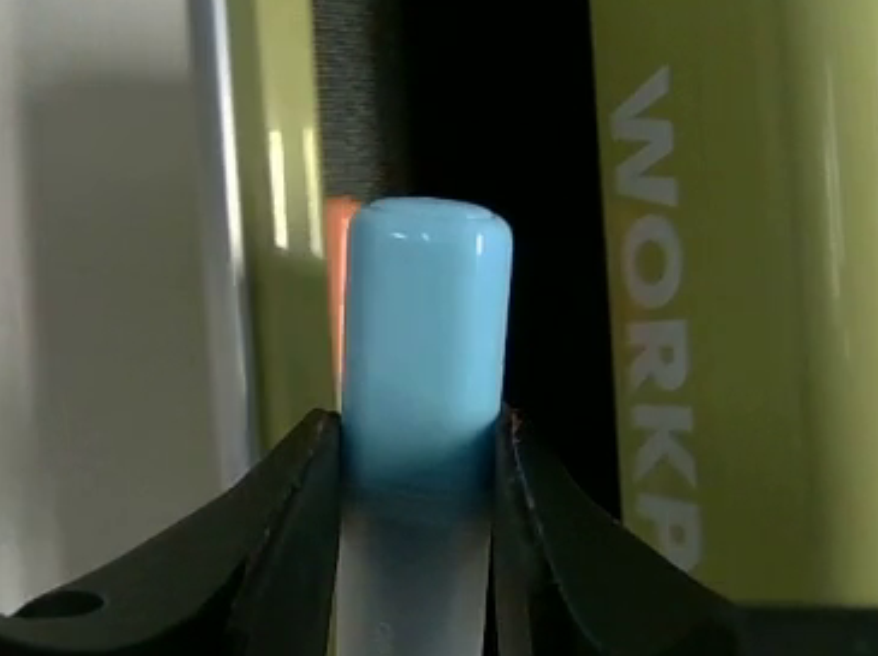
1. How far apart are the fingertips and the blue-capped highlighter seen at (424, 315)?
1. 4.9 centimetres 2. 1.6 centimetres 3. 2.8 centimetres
3. 2.8 centimetres
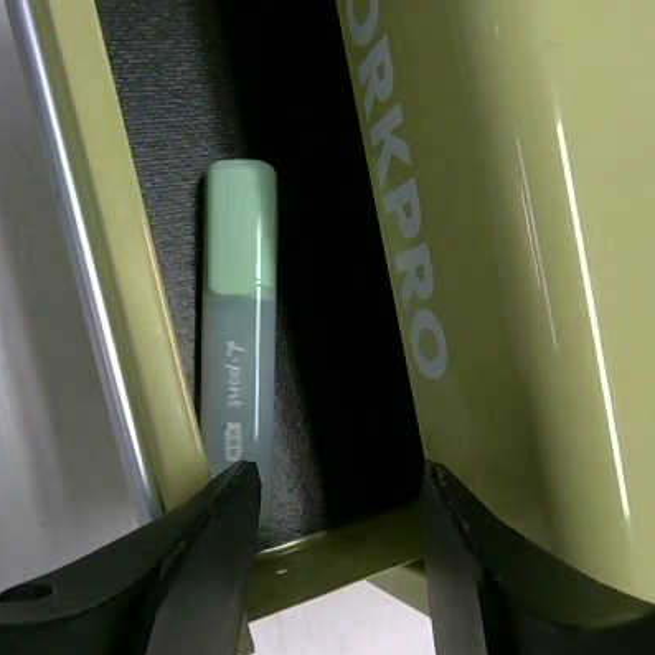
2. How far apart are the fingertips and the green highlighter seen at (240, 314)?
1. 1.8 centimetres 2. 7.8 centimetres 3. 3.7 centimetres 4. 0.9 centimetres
2. 7.8 centimetres
